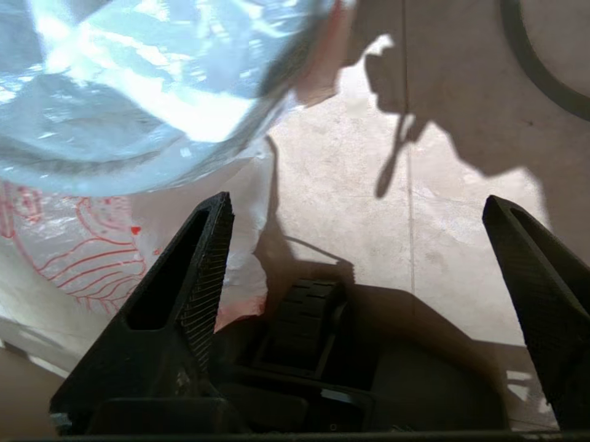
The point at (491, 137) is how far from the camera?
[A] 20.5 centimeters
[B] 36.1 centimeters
B
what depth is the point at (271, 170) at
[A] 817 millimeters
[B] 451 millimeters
B
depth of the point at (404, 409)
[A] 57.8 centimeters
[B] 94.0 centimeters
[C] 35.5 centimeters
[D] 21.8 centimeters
C
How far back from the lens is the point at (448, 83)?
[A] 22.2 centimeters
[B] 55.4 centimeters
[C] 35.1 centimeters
C
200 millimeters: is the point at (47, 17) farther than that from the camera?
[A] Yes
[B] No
B
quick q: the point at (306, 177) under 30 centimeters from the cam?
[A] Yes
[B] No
B
